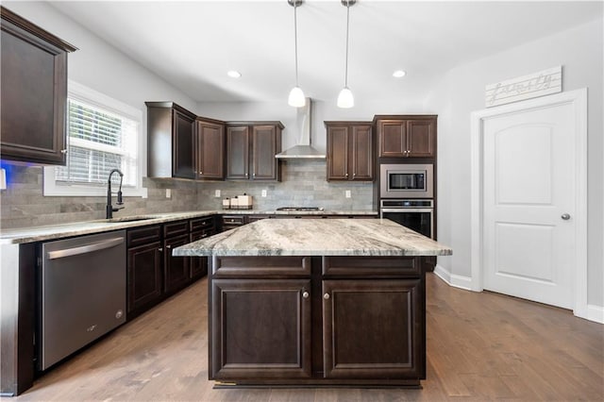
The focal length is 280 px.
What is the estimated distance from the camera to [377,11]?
244 centimetres

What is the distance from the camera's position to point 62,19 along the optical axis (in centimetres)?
248

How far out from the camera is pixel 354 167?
14.6ft

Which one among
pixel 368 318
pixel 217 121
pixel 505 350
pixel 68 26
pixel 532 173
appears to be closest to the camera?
pixel 368 318

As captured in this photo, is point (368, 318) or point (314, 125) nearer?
point (368, 318)

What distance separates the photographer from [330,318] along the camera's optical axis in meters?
1.55

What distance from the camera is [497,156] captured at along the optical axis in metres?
3.21

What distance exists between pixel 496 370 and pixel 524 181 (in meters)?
2.15

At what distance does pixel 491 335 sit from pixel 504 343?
0.43ft

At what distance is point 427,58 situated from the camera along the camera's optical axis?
332cm

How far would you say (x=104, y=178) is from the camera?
116 inches

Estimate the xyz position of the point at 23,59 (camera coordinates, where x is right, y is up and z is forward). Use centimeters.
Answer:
(-176, 89, 175)

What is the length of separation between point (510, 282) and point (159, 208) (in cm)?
445

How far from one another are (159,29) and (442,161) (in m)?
3.76

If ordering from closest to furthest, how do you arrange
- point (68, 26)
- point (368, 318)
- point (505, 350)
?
1. point (368, 318)
2. point (505, 350)
3. point (68, 26)

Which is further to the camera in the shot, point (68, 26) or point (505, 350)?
point (68, 26)

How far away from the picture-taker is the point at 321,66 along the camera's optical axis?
3496 mm

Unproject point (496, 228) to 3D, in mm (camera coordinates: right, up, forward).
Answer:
(2270, -324, 3229)

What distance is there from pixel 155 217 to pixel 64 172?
953mm

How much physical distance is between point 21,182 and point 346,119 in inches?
162

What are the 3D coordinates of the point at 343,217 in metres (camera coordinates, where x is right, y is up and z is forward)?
(0.62, -0.25, 4.20)

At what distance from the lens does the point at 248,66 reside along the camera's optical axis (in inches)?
138

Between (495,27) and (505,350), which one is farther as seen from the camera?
(495,27)
